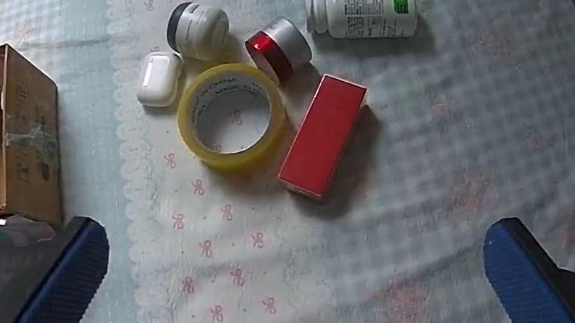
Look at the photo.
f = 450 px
need width of the tape located at x=226, y=99
Don't use digits.
ninety-four millimetres
What depth does the camera see the tape located at x=226, y=99 at? Don't use digits.
four hundred thirty-three millimetres
